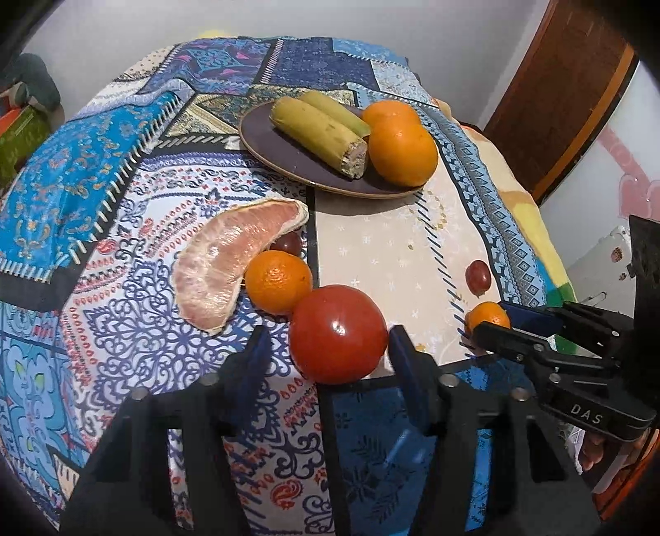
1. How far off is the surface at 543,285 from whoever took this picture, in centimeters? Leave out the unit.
21.0
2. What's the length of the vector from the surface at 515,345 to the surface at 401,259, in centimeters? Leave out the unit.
10.1
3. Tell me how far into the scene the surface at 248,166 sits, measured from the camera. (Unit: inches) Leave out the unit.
7.9
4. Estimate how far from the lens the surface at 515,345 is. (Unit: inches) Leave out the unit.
4.6
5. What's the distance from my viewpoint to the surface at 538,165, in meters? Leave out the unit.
1.320
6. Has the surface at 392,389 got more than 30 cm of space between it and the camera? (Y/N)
N
